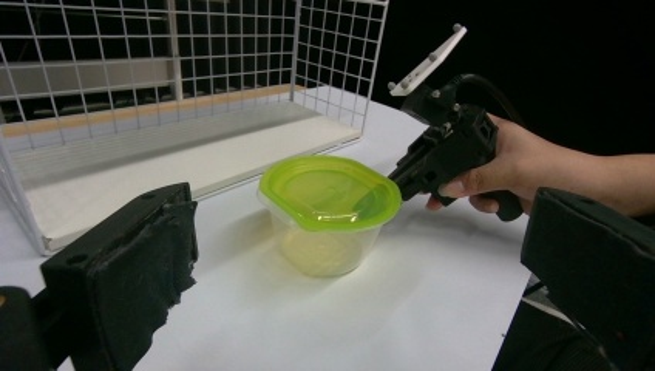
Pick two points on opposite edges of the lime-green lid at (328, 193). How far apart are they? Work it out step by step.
True size ~ 10.4 cm
Edge pixels: (261, 193), (399, 193)
Size in pixels = 399 - 261 = 138 px
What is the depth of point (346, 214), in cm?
27.6
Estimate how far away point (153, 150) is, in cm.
36.5
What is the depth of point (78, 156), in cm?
33.2
